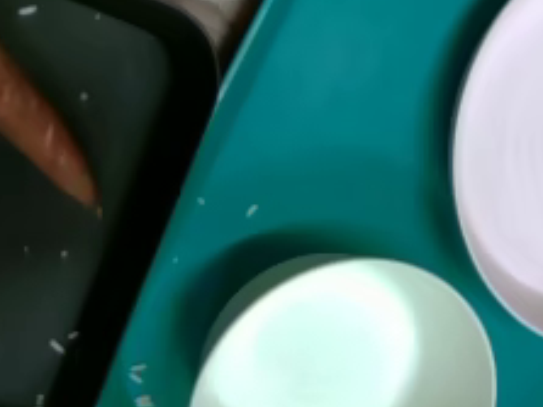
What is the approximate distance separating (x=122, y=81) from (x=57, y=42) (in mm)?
27

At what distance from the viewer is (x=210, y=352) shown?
282 mm

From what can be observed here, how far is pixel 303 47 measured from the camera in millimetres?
310

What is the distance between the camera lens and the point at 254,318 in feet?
1.061

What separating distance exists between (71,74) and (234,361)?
5.07 inches

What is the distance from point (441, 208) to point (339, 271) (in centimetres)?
5.6

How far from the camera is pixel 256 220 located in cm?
32.1

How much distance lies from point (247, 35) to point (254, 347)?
0.125 metres

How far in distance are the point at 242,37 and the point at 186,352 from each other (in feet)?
0.415

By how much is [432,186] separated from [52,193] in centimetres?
15.4

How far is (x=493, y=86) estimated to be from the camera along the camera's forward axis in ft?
1.075

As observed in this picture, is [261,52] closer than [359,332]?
Yes

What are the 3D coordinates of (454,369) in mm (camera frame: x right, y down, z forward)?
(75, 67, 324)

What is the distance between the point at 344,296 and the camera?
0.329m

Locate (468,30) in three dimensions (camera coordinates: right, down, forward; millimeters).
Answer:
(84, -73, 325)

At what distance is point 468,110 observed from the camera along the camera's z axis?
1.063ft

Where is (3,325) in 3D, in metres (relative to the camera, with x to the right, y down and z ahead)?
(-0.098, 0.044, 0.305)

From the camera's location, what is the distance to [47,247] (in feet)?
0.991

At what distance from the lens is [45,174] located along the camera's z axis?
0.295 m
